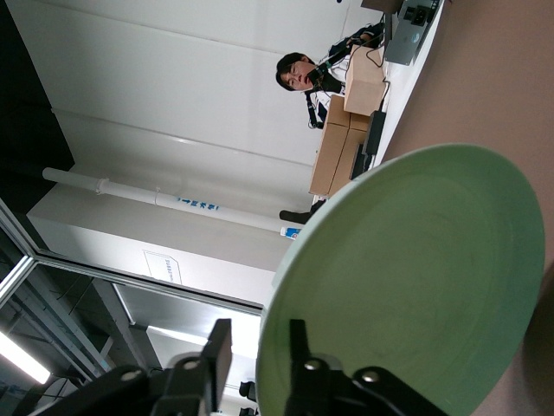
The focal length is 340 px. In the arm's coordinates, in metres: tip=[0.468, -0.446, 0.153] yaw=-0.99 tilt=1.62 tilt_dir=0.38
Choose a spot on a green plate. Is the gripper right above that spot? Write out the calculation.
Green plate: pixel (410, 277)
Where the gripper would land: (320, 353)
Offset right in the image ≈ 0.045 m
Offset up in the image ≈ 0.011 m
Image right, in the arm's axes = (cos(yaw), sin(yaw)) = (cos(-0.99), sin(-0.99)) = (0.549, -0.836)
Image up, in the arm's axes = (-sin(yaw), cos(yaw)) = (0.836, 0.549)
Move = offset right · image right + offset up · image up = 0.045 · (0.549, -0.836) + 0.011 · (0.836, 0.549) = (0.034, -0.032) m
Goal = tip + move = (0.468, -0.446) + (0.034, -0.032) = (0.502, -0.478) m
Length of the move = √(0.034² + (-0.032)²) = 0.047 m
Lined up (within 0.02 m)? 0.047 ≥ 0.02, so no
